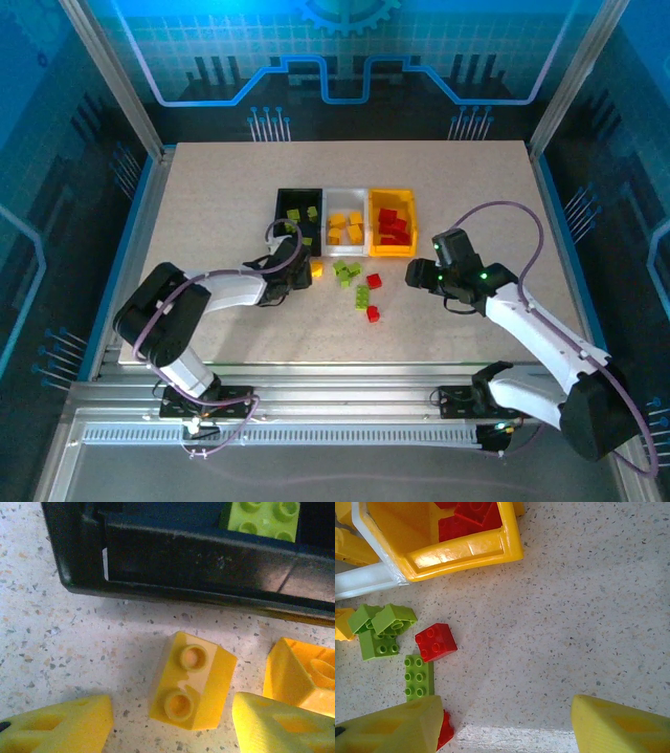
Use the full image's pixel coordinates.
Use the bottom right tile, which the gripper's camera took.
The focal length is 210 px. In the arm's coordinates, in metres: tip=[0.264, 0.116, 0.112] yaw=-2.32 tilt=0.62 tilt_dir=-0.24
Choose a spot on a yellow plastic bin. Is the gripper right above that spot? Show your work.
Yellow plastic bin: pixel (466, 551)
Going straight down, the gripper lands at: (542, 674)
Gap right in the image ≈ -0.056 m
Gap up in the image ≈ 0.107 m
Image right, in the arm's axes = (cos(yaw), sin(yaw)) = (cos(-2.32), sin(-2.32)) = (-0.681, -0.732)
Image up, in the arm's axes = (-sin(yaw), cos(yaw)) = (0.732, -0.681)
Move = gap right * image right + gap up * image up = -0.056 * (-0.681, -0.732) + 0.107 * (0.732, -0.681) = (0.116, -0.032) m
New position = tip + move = (0.264, 0.116) + (0.116, -0.032) = (0.380, 0.084) m
Length of the move = sqrt(0.116^2 + (-0.032)^2) = 0.120 m
Lined up (within 0.02 m)? 0.120 >= 0.02, so no
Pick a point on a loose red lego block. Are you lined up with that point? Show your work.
Loose red lego block: pixel (435, 642)
Going straight down, the gripper lands at: (542, 674)
Gap right in the image ≈ -0.102 m
Gap up in the image ≈ 0.031 m
Image right, in the arm's axes = (cos(yaw), sin(yaw)) = (cos(-2.32), sin(-2.32)) = (-0.681, -0.732)
Image up, in the arm's axes = (-sin(yaw), cos(yaw)) = (0.732, -0.681)
Move = gap right * image right + gap up * image up = -0.102 * (-0.681, -0.732) + 0.031 * (0.732, -0.681) = (0.092, 0.054) m
New position = tip + move = (0.264, 0.116) + (0.092, 0.054) = (0.356, 0.170) m
Length of the move = sqrt(0.092^2 + 0.054^2) = 0.107 m
Lined up (within 0.02 m)? 0.107 >= 0.02, so no
